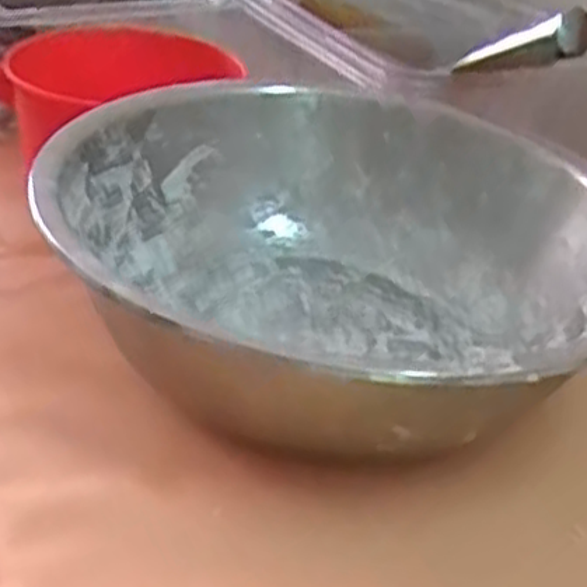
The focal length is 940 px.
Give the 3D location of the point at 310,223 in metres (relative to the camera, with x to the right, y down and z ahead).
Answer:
(0.011, -0.051, 0.685)

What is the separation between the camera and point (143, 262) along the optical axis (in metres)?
0.608

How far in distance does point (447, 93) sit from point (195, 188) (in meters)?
0.223

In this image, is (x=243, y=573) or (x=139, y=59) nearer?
(x=243, y=573)

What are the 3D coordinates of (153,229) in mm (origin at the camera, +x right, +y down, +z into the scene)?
(-95, -44, 631)

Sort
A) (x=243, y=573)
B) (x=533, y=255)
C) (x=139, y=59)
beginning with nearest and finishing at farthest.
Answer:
(x=243, y=573)
(x=533, y=255)
(x=139, y=59)

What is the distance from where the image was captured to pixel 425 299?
0.646 metres

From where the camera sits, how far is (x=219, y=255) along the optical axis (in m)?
0.652

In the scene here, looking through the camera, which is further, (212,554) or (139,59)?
(139,59)

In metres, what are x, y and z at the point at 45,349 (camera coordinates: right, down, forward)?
(-0.145, 0.033, 0.536)

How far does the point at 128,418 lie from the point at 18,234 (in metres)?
0.221

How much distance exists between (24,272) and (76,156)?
0.108 metres

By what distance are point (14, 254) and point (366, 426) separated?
321 millimetres

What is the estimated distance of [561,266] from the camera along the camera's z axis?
23.28 inches

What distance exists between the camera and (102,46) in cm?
74.6

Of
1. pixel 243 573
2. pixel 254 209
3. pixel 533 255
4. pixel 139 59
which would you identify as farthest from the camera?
pixel 139 59

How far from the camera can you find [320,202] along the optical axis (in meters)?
0.686

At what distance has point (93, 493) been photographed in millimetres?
449

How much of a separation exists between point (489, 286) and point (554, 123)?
0.247 m

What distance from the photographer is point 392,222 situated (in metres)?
0.684

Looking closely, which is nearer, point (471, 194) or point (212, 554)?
point (212, 554)

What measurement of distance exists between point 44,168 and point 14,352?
0.108 m

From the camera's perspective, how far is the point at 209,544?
0.432 metres
